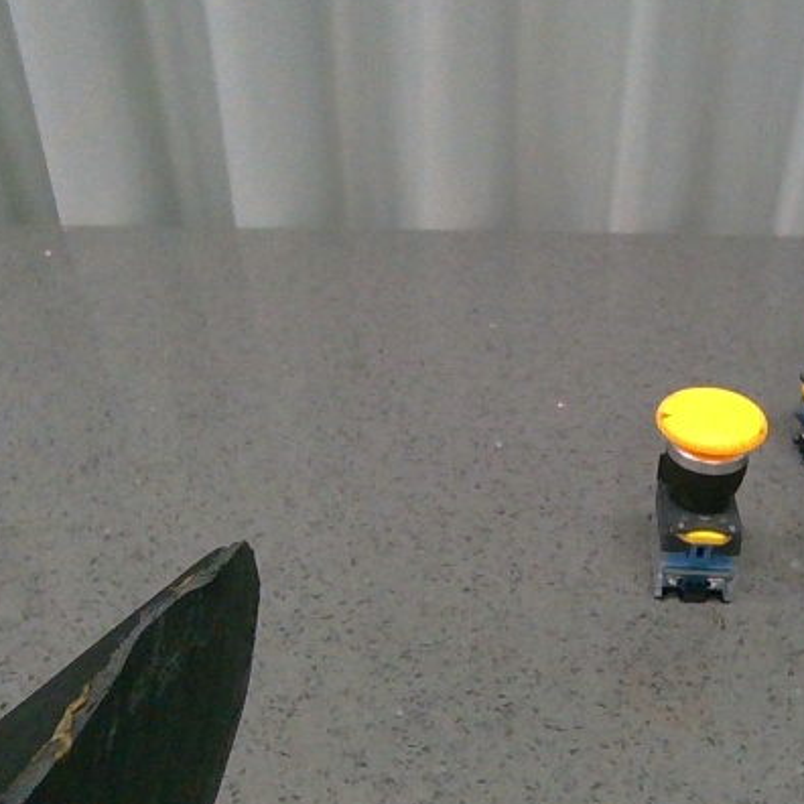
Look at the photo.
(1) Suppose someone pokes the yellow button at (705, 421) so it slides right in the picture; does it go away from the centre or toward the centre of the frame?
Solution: away from the centre
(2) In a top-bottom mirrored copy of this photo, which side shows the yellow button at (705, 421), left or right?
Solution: right
